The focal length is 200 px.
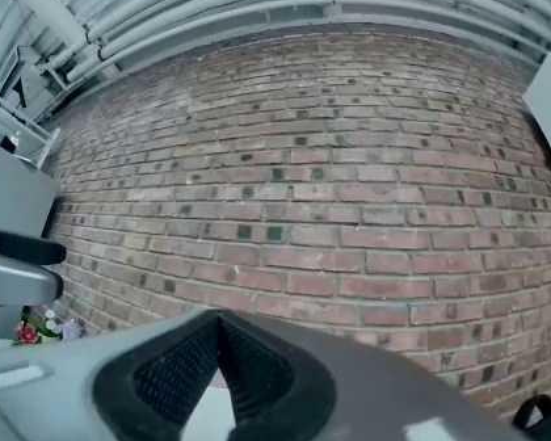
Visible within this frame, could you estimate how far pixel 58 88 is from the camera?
883mm

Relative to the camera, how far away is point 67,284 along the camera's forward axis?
49.9cm

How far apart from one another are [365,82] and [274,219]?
0.635 metres

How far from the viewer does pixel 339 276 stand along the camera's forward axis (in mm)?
465

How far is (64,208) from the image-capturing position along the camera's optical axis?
634 millimetres

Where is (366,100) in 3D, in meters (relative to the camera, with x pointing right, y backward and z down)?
(0.334, -0.628, -0.401)

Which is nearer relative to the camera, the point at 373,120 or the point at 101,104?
the point at 373,120

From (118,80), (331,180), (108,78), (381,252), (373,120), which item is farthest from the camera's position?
(108,78)

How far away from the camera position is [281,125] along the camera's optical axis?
0.624m

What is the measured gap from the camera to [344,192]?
52.9cm

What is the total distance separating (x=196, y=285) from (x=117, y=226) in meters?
0.398

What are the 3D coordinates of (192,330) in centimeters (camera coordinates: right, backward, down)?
(-3.5, -7.8, 5.1)

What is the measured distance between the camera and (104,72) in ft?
3.565

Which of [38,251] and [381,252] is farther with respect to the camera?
[381,252]

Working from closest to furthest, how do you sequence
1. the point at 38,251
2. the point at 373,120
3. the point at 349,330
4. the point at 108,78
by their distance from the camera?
the point at 38,251, the point at 349,330, the point at 373,120, the point at 108,78

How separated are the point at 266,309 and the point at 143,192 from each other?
568 millimetres

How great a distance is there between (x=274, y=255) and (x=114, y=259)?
0.538 meters

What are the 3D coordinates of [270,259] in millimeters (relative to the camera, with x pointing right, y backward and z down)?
(-10, -489, 95)

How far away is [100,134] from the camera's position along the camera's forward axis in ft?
2.567

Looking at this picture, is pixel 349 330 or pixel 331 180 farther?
pixel 331 180

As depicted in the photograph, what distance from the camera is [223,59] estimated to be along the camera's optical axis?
82.5 cm

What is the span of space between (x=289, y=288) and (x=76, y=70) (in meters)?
2.006

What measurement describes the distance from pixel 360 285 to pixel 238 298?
0.286 metres
